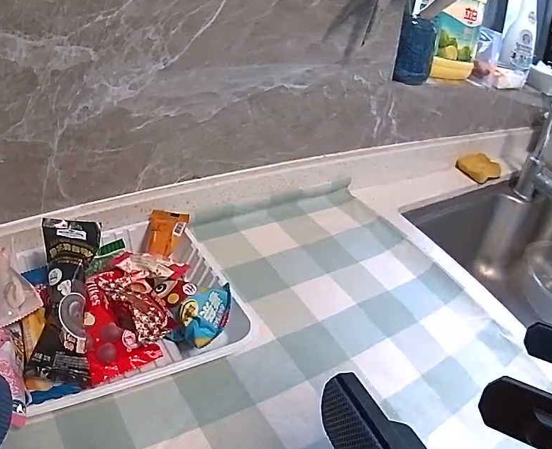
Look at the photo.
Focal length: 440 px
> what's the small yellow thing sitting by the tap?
a sponge
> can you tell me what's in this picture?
a kitchen counter with a white basket of colorful snack packets on the left, a metal sink on the right, and dark gripper parts at the bottom edge.
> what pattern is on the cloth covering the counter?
it has a pale green and white checked pattern.
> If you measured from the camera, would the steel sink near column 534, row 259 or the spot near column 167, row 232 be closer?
Pretty sure it's the spot near column 167, row 232.
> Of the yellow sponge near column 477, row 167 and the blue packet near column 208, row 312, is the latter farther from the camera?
no
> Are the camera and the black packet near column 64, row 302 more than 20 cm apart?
yes
